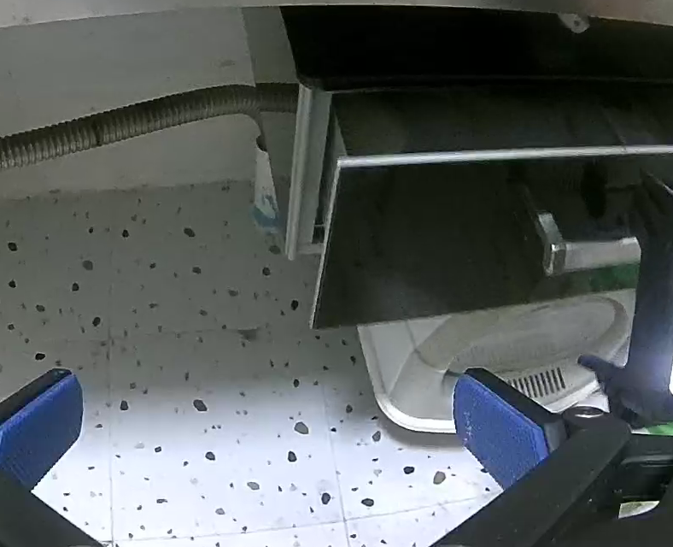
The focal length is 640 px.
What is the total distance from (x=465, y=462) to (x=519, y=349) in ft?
0.771

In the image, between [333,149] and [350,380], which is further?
[350,380]

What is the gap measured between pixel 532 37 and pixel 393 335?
40.1 cm

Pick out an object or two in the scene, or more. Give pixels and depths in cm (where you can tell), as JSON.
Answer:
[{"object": "speckled floor", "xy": [143, 281], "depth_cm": 96.5}, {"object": "drawer", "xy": [553, 221], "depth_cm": 44.0}, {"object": "white fan", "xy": [493, 358]}]

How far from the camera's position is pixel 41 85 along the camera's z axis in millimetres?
776

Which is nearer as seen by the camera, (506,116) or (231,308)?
(506,116)

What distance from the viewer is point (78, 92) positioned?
2.634ft

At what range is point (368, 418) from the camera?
889 millimetres

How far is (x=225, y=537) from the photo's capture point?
2.547 ft

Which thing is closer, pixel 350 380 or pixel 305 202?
pixel 305 202

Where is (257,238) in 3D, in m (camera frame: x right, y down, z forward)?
(-0.130, -0.058, 1.041)

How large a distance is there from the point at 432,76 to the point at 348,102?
5.8 cm

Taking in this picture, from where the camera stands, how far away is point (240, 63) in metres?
0.834

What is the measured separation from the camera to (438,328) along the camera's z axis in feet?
2.185

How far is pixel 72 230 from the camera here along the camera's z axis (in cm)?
99.9

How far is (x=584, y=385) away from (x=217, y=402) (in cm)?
50.7

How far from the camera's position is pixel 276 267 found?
3.324ft

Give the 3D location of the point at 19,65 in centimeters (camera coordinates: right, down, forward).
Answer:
(-42.2, -27.6, 74.0)
